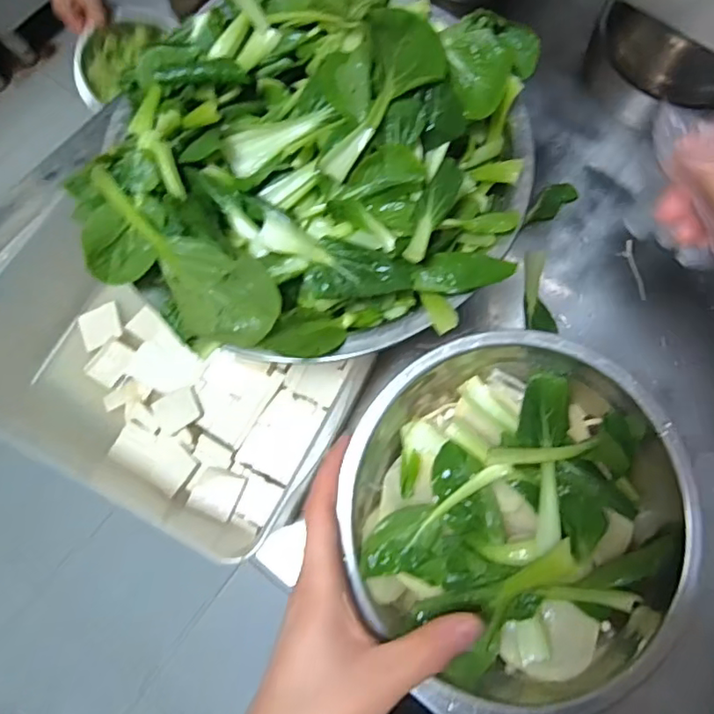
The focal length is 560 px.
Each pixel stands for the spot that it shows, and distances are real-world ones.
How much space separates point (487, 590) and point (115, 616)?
4.094 ft

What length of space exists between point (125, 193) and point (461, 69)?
0.829 ft

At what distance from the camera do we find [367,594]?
32.4cm

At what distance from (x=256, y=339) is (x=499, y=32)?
11.58 inches

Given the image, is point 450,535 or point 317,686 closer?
point 317,686

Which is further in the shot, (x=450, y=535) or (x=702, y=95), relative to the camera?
(x=702, y=95)

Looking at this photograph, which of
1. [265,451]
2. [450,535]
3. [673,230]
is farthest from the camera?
[265,451]

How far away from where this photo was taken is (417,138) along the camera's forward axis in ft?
1.231

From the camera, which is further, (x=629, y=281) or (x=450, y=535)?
(x=629, y=281)

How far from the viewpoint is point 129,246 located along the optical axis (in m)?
0.386

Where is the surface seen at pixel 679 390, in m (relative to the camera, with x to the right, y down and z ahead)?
(0.315, 0.032, 0.512)

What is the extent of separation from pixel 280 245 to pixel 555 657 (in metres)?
0.283

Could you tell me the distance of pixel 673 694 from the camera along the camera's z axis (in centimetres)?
48.8

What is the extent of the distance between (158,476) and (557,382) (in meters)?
0.354

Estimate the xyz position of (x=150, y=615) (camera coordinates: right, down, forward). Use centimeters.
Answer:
(-40.5, 51.3, 133.8)

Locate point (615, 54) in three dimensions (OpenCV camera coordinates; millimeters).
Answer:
(280, -330, 533)

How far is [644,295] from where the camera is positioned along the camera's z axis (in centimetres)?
53.5

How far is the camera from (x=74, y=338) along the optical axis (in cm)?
60.9

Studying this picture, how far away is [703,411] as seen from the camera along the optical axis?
1.652 feet

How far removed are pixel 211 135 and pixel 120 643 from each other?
1254 millimetres

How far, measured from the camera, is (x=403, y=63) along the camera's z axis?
0.375 metres

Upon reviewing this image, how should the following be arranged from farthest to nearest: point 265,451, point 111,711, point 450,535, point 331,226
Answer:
1. point 111,711
2. point 265,451
3. point 331,226
4. point 450,535

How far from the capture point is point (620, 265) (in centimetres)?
54.5
